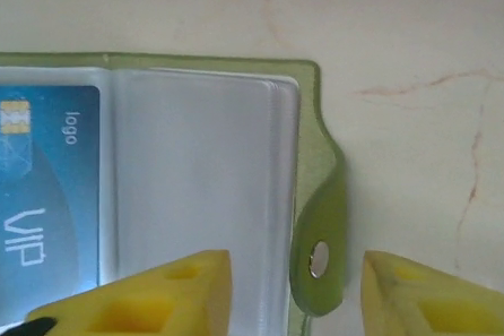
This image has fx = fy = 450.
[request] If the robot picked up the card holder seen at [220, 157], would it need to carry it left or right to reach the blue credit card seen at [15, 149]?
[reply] left
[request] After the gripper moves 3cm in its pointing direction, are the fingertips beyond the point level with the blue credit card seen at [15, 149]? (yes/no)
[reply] no
